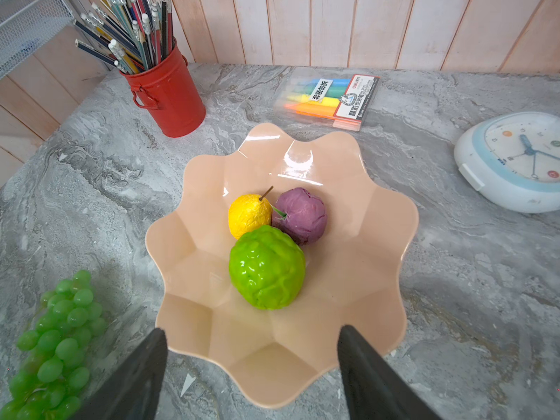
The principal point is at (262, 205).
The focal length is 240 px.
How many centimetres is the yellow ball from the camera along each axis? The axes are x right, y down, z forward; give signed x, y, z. (0.0, 0.7, 24.5)
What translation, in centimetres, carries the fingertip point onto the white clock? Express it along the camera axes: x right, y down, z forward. (26.4, -9.0, 12.8)
